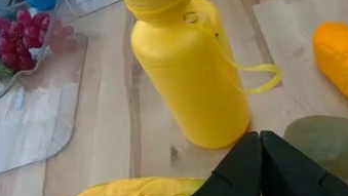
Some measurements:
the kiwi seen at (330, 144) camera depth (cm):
24
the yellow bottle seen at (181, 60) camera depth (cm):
24
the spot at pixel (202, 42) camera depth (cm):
23
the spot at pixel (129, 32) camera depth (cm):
51
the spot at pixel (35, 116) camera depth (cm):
46
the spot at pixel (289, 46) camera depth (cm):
38
